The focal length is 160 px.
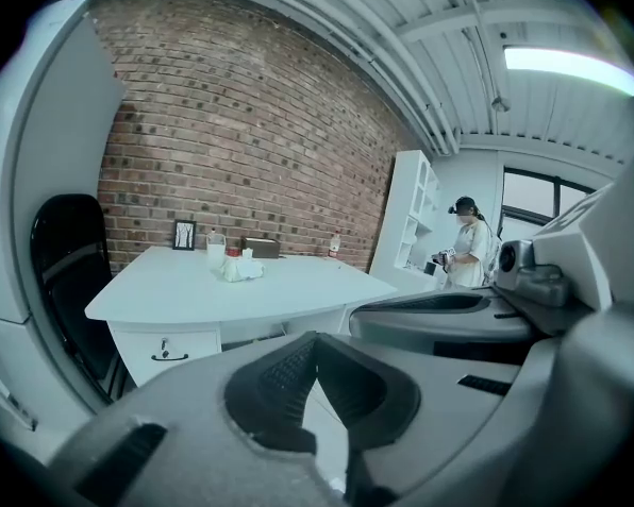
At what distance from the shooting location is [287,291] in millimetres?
558

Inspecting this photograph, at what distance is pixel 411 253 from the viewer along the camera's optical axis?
2.097 m

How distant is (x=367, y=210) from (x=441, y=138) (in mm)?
1646

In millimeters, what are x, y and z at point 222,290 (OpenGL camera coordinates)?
(-290, -115, -447)

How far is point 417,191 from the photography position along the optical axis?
136.1cm

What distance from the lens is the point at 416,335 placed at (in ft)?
0.226

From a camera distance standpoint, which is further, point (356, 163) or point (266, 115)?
point (356, 163)

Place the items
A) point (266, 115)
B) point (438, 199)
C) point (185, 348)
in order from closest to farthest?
point (185, 348) < point (266, 115) < point (438, 199)

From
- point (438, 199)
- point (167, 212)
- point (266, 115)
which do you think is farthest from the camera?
point (438, 199)

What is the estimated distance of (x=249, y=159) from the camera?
0.764 meters

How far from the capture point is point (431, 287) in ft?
4.135

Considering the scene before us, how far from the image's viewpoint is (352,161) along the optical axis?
1.175 meters

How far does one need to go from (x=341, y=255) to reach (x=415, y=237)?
847mm

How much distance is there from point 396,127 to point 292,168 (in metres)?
1.424

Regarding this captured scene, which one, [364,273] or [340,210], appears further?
[340,210]

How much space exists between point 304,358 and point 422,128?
258.4 centimetres

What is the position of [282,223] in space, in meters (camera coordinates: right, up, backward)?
(-0.218, 0.189, -0.991)

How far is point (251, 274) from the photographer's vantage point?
0.542 meters

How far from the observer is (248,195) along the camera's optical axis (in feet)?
2.696

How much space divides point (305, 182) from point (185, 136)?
0.734 meters

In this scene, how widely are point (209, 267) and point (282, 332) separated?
784mm

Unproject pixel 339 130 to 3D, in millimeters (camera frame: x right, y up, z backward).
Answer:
(173, 928, -1027)

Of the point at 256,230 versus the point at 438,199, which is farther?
the point at 438,199
